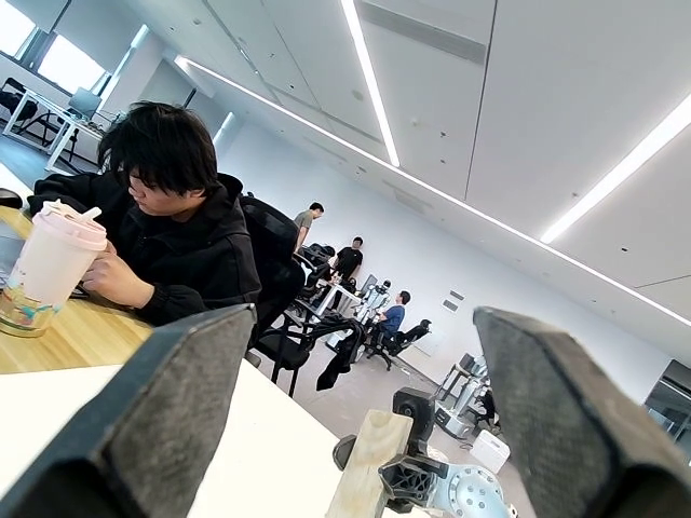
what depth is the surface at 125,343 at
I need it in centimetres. About 59.5cm.
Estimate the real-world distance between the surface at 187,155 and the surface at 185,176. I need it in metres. About 0.046m.
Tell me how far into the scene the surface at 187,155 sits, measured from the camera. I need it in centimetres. About 74.3cm.
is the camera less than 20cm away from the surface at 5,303 No.
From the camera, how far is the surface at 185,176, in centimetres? About 74.9cm.
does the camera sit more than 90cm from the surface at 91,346 No.
